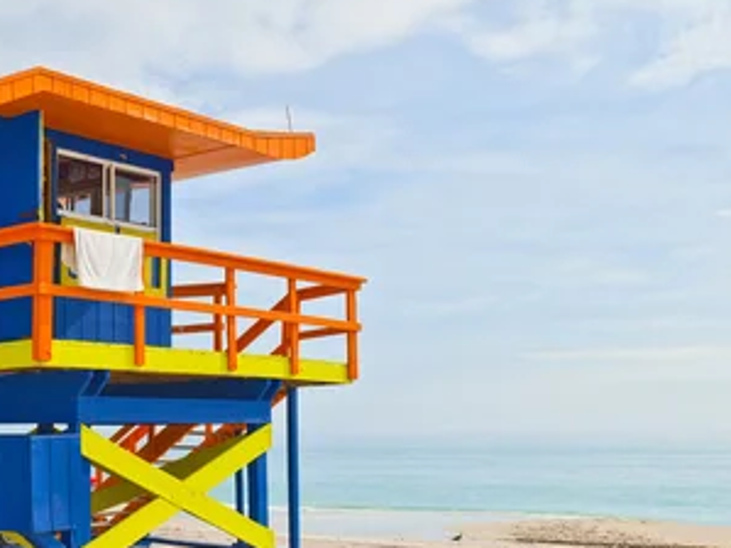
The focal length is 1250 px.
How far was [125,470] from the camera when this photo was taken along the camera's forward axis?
11005 mm

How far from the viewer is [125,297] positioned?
10657mm

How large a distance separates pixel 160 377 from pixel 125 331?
82cm

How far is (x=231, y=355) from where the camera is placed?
1173 centimetres

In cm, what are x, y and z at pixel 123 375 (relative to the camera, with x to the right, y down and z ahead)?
(-230, 96, 1186)

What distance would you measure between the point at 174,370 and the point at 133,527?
4.71ft

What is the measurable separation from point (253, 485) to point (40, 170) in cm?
387

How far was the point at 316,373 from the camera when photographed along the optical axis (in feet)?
42.5

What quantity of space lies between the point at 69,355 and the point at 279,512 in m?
23.1

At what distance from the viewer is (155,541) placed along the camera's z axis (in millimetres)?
14975

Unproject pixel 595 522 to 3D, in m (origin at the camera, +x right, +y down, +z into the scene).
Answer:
(4.64, 5.02, 25.85)

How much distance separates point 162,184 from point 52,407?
2874 millimetres

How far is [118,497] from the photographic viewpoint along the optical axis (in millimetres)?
12829

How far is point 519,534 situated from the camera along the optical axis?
853 inches

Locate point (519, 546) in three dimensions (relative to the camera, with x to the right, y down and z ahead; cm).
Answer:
(220, 390, 1827)

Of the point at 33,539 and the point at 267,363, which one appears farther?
the point at 267,363

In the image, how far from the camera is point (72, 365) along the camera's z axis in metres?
10.2

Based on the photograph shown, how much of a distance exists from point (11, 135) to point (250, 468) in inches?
163

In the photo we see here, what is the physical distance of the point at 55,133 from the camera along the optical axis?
37.6 ft

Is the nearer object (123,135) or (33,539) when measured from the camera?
(33,539)
